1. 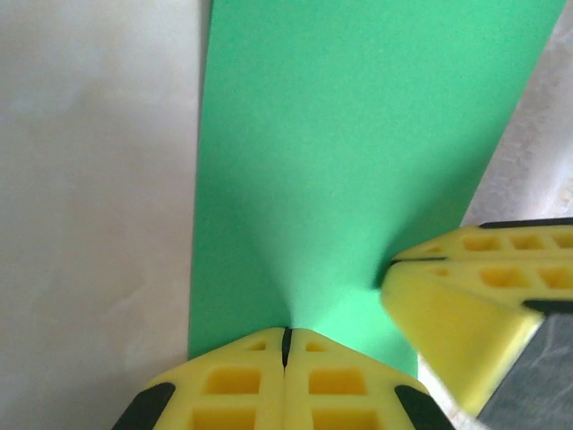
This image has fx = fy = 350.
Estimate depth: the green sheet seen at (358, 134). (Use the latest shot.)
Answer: Around 7.8 centimeters.
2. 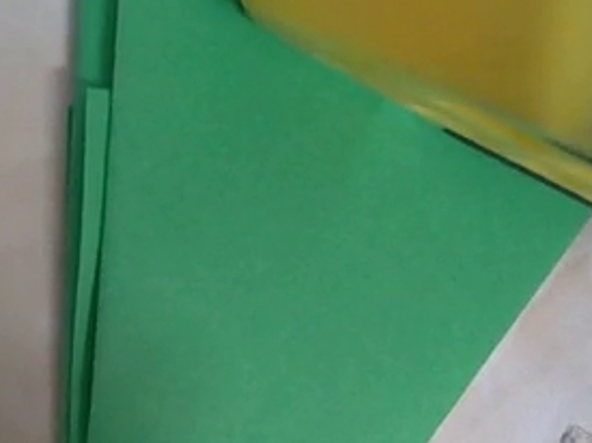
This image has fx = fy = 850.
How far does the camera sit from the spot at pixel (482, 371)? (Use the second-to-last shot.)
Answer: Around 8.1 centimeters.
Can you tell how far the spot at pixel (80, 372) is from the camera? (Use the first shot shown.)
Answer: Around 6.2 centimeters.
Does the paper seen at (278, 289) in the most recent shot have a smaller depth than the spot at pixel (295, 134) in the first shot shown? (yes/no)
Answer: No.
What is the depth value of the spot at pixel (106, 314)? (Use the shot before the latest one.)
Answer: Around 6.1 centimeters.
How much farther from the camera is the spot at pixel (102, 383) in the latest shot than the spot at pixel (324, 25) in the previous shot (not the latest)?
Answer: 2.1 centimeters.
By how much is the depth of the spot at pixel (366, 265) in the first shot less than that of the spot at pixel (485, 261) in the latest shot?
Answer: 2.3 centimeters.
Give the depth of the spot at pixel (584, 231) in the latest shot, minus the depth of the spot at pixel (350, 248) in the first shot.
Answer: 4.7 centimeters.
